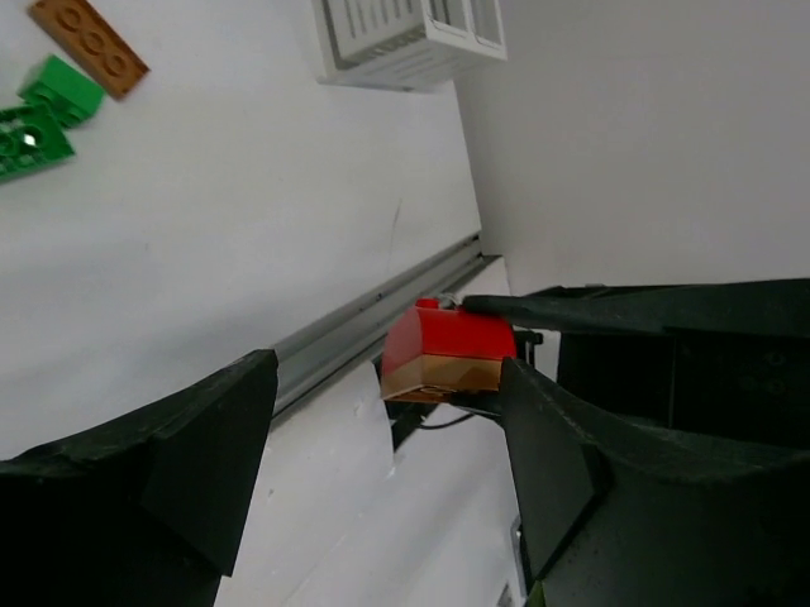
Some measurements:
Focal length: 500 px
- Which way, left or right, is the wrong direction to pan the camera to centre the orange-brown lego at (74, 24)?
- Right
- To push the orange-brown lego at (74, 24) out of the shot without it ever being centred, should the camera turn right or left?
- Right
